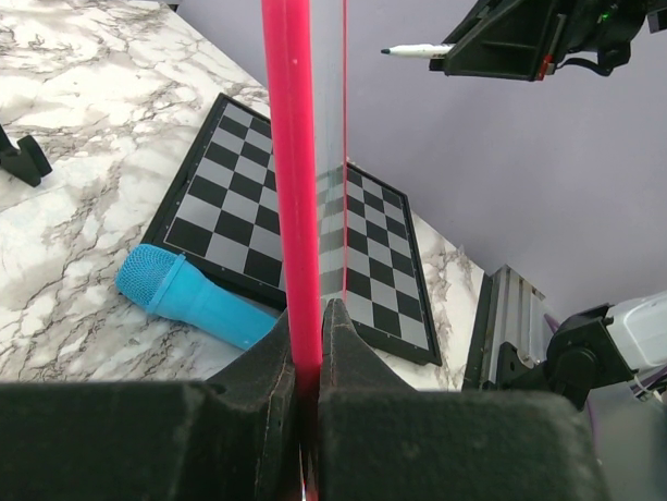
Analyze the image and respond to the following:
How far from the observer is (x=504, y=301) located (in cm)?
65.6

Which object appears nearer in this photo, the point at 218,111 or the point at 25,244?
the point at 25,244

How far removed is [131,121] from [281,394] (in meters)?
0.480

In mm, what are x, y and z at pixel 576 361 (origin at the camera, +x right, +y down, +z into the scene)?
(241, 110, 417)

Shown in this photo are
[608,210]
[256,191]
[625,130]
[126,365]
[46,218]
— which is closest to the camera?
[126,365]

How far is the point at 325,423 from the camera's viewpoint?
3.3 centimetres

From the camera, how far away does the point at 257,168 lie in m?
0.503

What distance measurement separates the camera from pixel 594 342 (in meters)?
0.410

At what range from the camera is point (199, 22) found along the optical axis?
2.514 ft

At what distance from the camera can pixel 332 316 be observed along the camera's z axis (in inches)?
4.84

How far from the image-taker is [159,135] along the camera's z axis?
0.479 m

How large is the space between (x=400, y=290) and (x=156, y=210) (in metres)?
0.278

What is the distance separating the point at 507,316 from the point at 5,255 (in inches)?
23.58

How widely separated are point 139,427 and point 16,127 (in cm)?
45.3

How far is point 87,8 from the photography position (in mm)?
577

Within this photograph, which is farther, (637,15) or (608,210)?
(608,210)

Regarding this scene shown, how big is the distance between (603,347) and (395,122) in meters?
0.456

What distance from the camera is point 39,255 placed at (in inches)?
12.23

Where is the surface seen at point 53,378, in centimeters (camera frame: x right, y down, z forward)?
(-17.5, 8.0, 26.3)

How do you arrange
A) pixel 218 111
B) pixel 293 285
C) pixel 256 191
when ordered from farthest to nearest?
pixel 218 111 → pixel 256 191 → pixel 293 285

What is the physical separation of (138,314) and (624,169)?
0.658 m

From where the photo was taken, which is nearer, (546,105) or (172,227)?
(172,227)

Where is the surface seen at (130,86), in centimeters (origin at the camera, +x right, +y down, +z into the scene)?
(-24.4, -19.6, 51.0)
